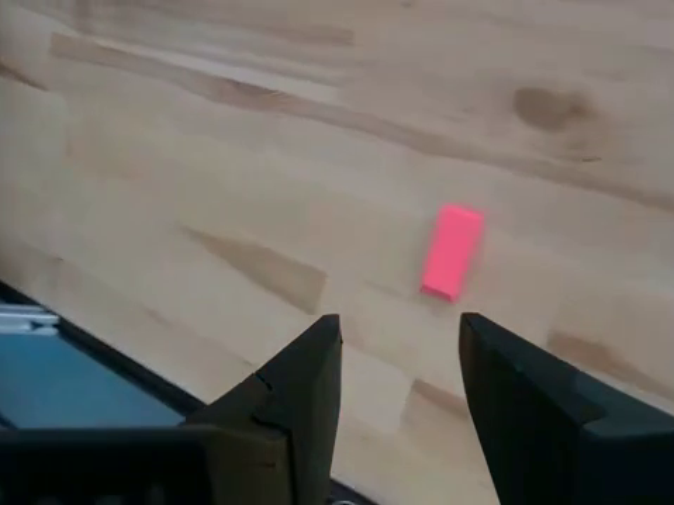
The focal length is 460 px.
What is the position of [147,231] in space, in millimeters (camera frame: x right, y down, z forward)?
(-138, -15, 341)

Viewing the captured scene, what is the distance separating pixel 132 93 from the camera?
0.324 meters

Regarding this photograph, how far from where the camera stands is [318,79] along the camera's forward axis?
0.840ft

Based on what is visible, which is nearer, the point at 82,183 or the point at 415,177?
the point at 415,177

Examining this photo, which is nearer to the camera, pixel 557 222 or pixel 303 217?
pixel 557 222

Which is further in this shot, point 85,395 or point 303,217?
point 85,395

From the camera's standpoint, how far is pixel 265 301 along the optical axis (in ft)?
0.985

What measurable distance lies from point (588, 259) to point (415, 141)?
10.2 cm

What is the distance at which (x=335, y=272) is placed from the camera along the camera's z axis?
27.1cm

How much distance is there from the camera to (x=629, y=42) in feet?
0.605

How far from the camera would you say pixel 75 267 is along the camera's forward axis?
388mm

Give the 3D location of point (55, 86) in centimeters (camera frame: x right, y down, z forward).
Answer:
(-21.4, -12.7, 36.0)

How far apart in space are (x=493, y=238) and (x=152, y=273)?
0.809 ft

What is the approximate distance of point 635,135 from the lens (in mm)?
189

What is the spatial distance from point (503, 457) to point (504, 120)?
0.572ft

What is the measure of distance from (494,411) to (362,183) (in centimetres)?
18.5

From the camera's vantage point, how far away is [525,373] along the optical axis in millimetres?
72

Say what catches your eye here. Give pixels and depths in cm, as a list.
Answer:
- small flat pink-red eraser block (450,252): 23.3 cm
